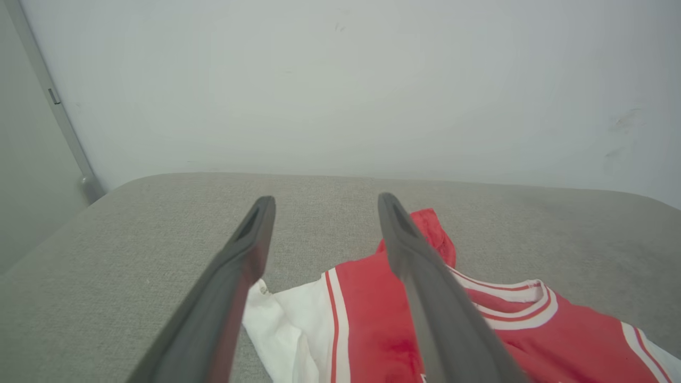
Tell me how far into the scene the spot at (327, 76) sits, measured from the camera. In centimetres, please. Digits only.
57.5

For this image, determine the depth of the spot at (397, 347). In centimetres, please. Digits only.
20.8

Determine whether the spot at (217, 152) or the spot at (256, 246) is closer to the camera.
spot at (256, 246)

